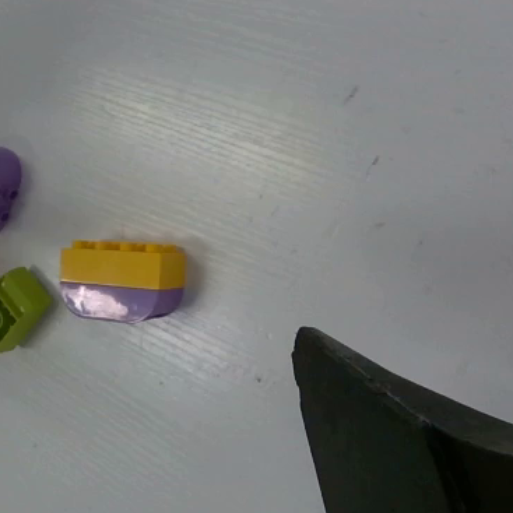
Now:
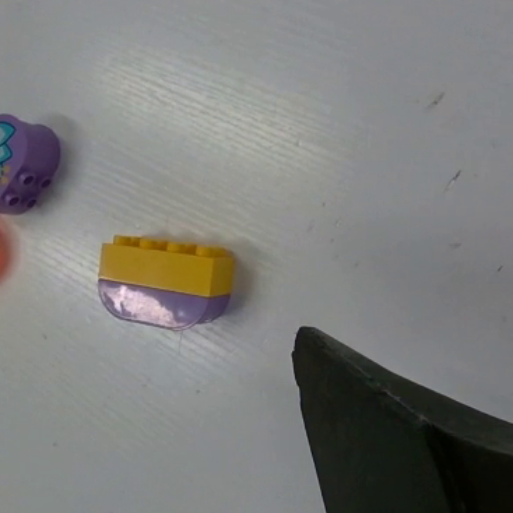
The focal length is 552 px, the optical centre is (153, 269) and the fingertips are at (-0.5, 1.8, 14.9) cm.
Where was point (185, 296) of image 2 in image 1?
[137, 290]
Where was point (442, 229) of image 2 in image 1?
[367, 212]
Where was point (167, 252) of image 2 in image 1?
[120, 251]
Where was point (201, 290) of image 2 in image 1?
[152, 283]
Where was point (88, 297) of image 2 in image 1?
[55, 300]
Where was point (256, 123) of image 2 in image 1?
[195, 128]
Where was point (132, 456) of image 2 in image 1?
[105, 450]
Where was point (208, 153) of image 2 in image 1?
[156, 158]
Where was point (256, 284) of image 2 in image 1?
[205, 276]
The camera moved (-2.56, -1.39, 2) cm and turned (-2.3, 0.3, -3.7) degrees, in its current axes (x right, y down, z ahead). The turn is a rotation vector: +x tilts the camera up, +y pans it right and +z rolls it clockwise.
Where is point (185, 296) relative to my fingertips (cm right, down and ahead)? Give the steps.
Match in image 1: (137, 290)
Lens distortion: small
With the camera's turn undone = (137, 290) rotated by (2.3, -0.3, 3.7) degrees = (134, 267)
Shift in x = 134 − 185 = -51 px
Pixels from centre = 134 − 153 = -19 px
Depth = (focal length × move right − pixels from centre × move ahead) / shift = (552 × (-2.56) − (-19) × 2) / (-51) = (-1413.12 − (-38)) / (-51) = -1375.12 / (-51) = 27.0 cm
Right of the camera = (x − centre x) × depth / focal length = (185 − 153) × 27.0 / 552 = 1.6 cm
Down from the camera = (y − centre y) × depth / focal length = (296 − 269) × 27.0 / 552 = 1.3 cm
Offset = (right, down, depth) − fingertips = (1.6, 1.3, 27.0) − (-0.5, 1.8, 14.9) = (2.1, -0.5, 12.1) cm
Would the fingertips close on that exact spot? no
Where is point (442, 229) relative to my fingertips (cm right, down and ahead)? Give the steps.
Match in image 1: (367, 212)
Lens distortion: small
With the camera's turn undone = (367, 212) rotated by (2.3, -0.3, 3.7) degrees = (369, 204)
Shift in x = 369 − 442 = -73 px
Pixels from centre = 369 − 153 = 216 px
Depth = (focal length × move right − pixels from centre × move ahead) / shift = (552 × (-2.56) − 216 × 2) / (-73) = (-1413.12 − 432) / (-73) = -1845.12 / (-73) = 25.3 cm
Right of the camera = (x − centre x) × depth / focal length = (442 − 153) × 25.3 / 552 = 13.2 cm
Down from the camera = (y − centre y) × depth / focal length = (229 − 269) × 25.3 / 552 = -1.8 cm
Offset = (right, down, depth) − fingertips = (13.2, -1.8, 25.3) − (-0.5, 1.8, 14.9) = (13.7, -3.6, 10.4) cm
Would the fingertips close on that exact spot? no
